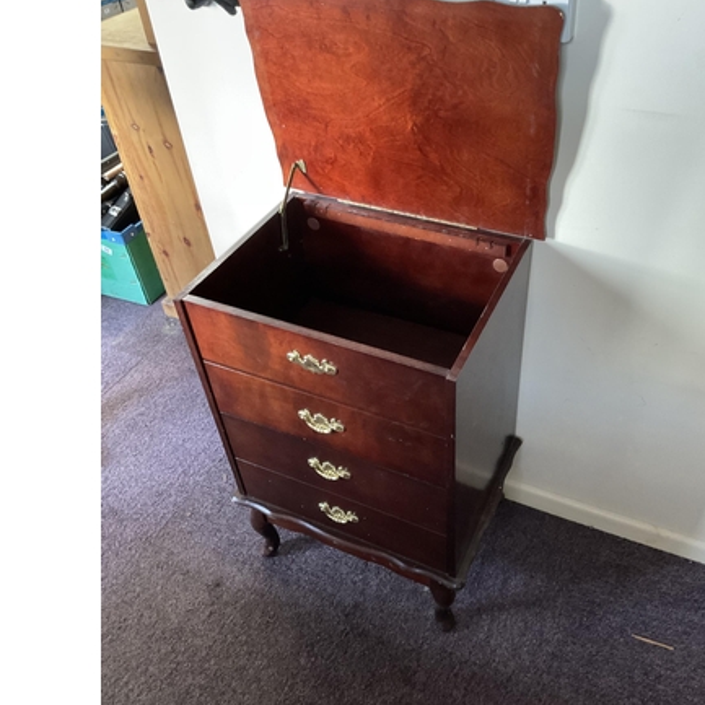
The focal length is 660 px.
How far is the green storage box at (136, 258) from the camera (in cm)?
212.5
